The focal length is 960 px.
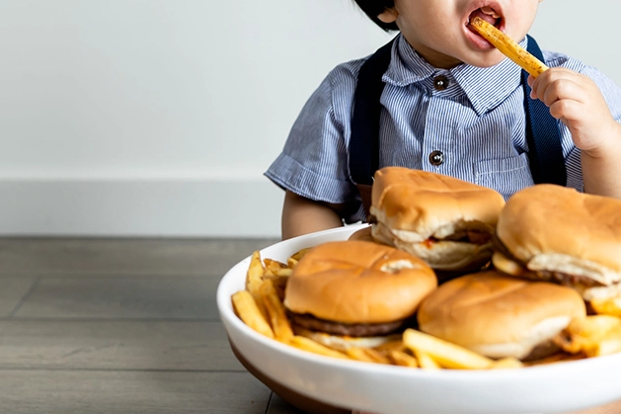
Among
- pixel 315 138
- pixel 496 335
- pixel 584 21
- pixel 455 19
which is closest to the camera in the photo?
pixel 496 335

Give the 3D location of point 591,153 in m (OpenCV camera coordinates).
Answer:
(0.29, -0.05, 0.98)

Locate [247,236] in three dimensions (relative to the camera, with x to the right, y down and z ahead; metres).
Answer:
(-0.12, 0.06, 1.90)

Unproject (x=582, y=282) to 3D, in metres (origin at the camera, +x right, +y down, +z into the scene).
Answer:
(0.18, 0.05, 0.65)

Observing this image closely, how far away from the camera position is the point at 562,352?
0.63 meters

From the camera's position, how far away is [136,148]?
1.91m

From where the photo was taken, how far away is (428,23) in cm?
105

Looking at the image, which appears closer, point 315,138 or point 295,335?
point 295,335

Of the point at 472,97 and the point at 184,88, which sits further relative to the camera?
the point at 184,88

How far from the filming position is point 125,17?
183cm

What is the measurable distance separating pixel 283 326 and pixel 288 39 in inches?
47.7

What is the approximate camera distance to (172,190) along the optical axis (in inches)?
74.8

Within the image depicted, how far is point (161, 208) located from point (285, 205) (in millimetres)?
692

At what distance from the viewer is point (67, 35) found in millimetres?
1855

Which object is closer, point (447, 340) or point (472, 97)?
point (447, 340)

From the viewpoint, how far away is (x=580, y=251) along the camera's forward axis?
63 cm

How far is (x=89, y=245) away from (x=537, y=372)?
1.41 metres

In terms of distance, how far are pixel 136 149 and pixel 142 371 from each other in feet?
2.40

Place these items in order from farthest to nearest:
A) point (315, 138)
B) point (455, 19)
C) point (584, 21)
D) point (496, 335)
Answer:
point (584, 21) > point (315, 138) > point (455, 19) > point (496, 335)

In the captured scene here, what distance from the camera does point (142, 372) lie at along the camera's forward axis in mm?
1267

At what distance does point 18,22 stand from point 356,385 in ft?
4.78

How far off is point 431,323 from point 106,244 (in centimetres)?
134

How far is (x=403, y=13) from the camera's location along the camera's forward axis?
1100mm
